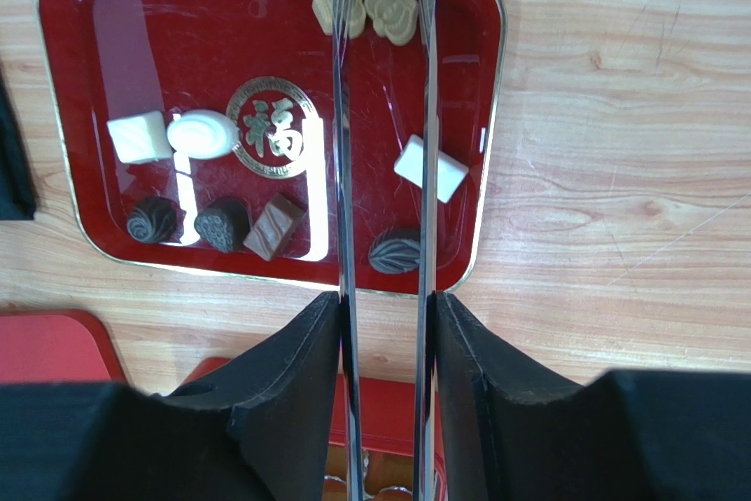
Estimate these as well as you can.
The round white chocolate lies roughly 16 cm from the fingertips.
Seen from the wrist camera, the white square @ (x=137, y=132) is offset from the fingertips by 14 cm left.
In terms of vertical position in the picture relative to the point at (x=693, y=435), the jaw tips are further up.
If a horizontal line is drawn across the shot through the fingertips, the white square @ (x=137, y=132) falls above it.
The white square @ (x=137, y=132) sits 25 cm from the camera.
